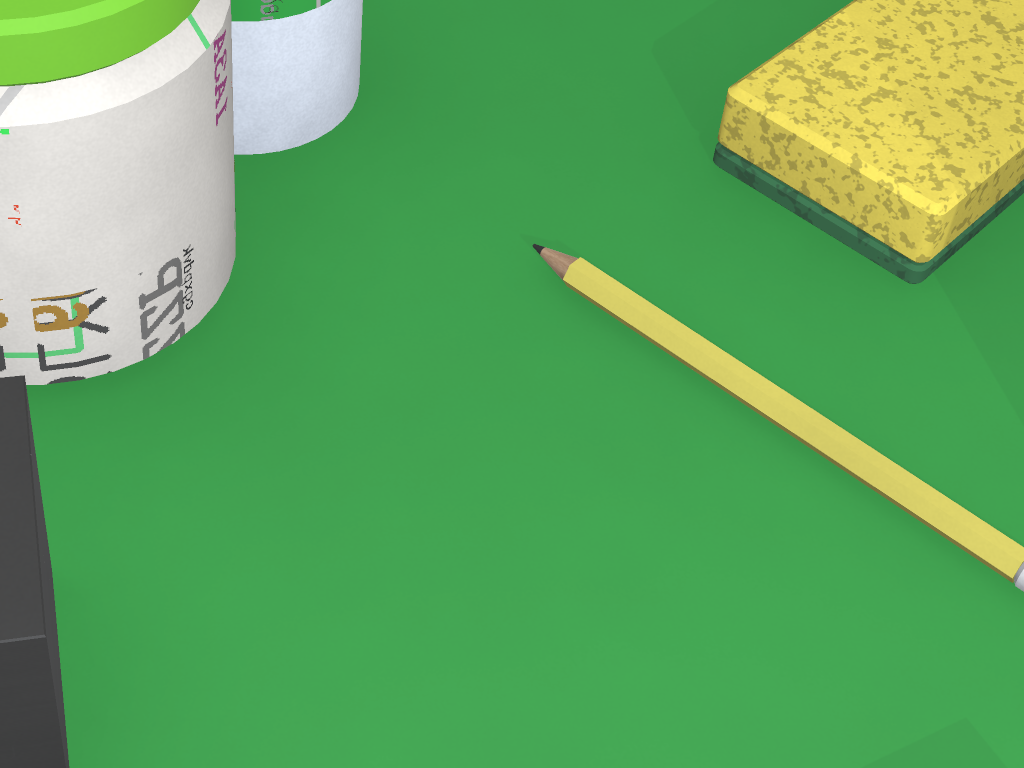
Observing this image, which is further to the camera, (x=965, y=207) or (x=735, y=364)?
(x=965, y=207)

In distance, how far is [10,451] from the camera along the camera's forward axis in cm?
32.2

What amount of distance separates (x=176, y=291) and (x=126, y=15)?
7.2 cm

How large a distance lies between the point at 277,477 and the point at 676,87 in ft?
0.560

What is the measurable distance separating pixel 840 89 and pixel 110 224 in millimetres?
188

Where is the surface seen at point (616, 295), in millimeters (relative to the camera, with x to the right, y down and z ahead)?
(24, -20, 435)

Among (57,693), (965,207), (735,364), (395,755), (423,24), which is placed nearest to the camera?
(57,693)

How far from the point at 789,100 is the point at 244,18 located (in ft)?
0.435

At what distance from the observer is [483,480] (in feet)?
1.321

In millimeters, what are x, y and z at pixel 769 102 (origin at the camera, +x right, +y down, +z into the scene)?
(63, -68, 460)

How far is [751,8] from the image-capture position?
1.738 ft

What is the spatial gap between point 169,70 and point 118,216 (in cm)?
3.2

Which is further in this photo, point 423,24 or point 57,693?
point 423,24

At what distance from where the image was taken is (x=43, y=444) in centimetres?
39.8

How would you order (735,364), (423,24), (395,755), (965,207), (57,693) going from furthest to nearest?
(423,24) → (965,207) → (735,364) → (395,755) → (57,693)

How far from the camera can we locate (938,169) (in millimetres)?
449

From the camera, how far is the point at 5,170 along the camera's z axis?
358 millimetres

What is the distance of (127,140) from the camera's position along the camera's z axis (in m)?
0.365

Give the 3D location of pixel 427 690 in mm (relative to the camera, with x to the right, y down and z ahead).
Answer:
(-16, 59, 365)

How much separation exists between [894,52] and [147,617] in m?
0.238

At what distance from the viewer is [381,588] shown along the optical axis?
38.1 cm

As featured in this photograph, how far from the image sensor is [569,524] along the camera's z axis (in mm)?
396
